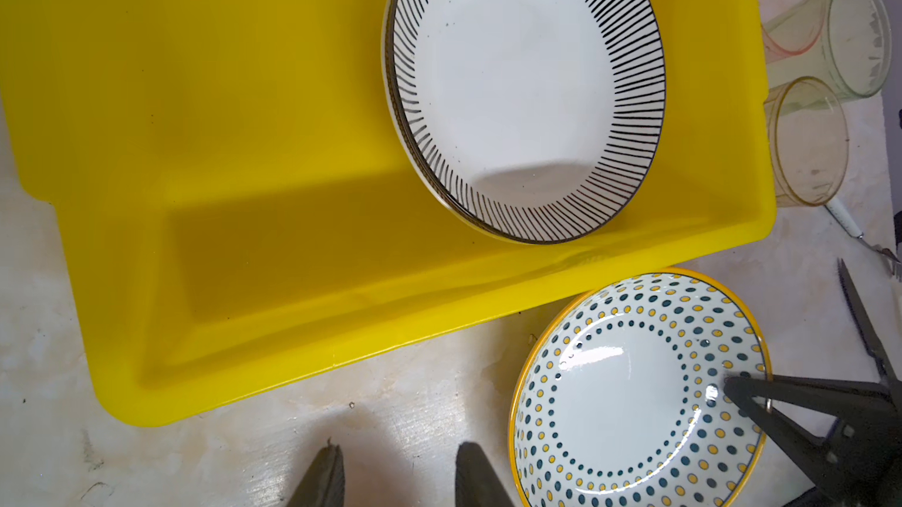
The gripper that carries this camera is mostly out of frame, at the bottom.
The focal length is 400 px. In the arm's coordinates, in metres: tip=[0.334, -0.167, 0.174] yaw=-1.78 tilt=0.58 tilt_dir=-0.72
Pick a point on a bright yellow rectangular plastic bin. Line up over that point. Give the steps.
Bright yellow rectangular plastic bin: pixel (266, 252)
Where the gripper would land: (311, 344)
Error right in the image ≈ -0.027 m
Error up in the image ≈ 0.055 m
Image right, in the arm's axes = (cos(yaw), sin(yaw)) = (cos(-1.78), sin(-1.78)) = (-0.208, -0.978)
Image up, in the arm's axes = (-sin(yaw), cos(yaw)) = (0.978, -0.208)
Move = error right × image right + error up × image up = -0.027 × (-0.208, -0.978) + 0.055 × (0.978, -0.208) = (0.059, 0.015) m
Goal = tip + move = (0.334, -0.167) + (0.059, 0.015) = (0.393, -0.152) m
Distance to move = √(0.059² + 0.015²) = 0.061 m
Lined up already (within 0.02 m)? 0.061 ≥ 0.02, so no
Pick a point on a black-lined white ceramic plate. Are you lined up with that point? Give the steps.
Black-lined white ceramic plate: pixel (524, 48)
Where the gripper would land: (311, 344)
Error right in the image ≈ 0.142 m
Error up in the image ≈ 0.185 m
Image right, in the arm's axes = (cos(yaw), sin(yaw)) = (cos(-1.78), sin(-1.78)) = (-0.208, -0.978)
Image up, in the arm's axes = (-sin(yaw), cos(yaw)) = (0.978, -0.208)
Move = error right × image right + error up × image up = 0.142 × (-0.208, -0.978) + 0.185 × (0.978, -0.208) = (0.151, -0.177) m
Goal = tip + move = (0.334, -0.167) + (0.151, -0.177) = (0.485, -0.344) m
Distance to move = √(0.151² + (-0.177)²) = 0.233 m
Lined up (within 0.02 m)? 0.233 ≥ 0.02, so no
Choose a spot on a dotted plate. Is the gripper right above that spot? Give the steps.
Dotted plate: pixel (634, 445)
Where the gripper would land: (311, 344)
Error right in the image ≈ 0.258 m
Error up in the image ≈ -0.091 m
Image right, in the arm's axes = (cos(yaw), sin(yaw)) = (cos(-1.78), sin(-1.78)) = (-0.208, -0.978)
Image up, in the arm's axes = (-sin(yaw), cos(yaw)) = (0.978, -0.208)
Move = error right × image right + error up × image up = 0.258 × (-0.208, -0.978) + (-0.091) × (0.978, -0.208) = (-0.143, -0.233) m
Goal = tip + move = (0.334, -0.167) + (-0.143, -0.233) = (0.191, -0.400) m
Distance to move = √((-0.143)² + (-0.233)²) = 0.273 m
Lined up (within 0.02 m)? 0.273 ≥ 0.02, so no
